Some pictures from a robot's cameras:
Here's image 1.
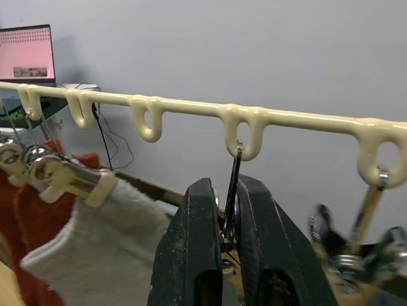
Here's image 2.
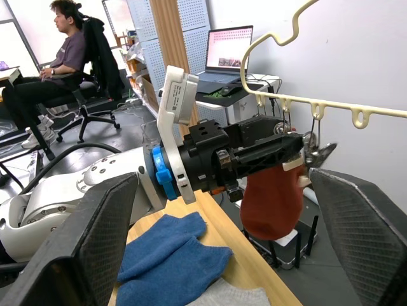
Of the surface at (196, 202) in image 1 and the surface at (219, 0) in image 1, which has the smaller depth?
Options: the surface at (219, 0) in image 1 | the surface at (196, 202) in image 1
the surface at (196, 202) in image 1
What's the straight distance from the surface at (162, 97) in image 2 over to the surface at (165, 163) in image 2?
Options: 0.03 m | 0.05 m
0.05 m
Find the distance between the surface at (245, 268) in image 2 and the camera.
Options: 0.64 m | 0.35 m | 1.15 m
0.35 m
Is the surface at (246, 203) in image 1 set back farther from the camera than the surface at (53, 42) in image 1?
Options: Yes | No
No
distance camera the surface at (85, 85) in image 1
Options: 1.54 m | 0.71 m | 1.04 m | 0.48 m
1.04 m
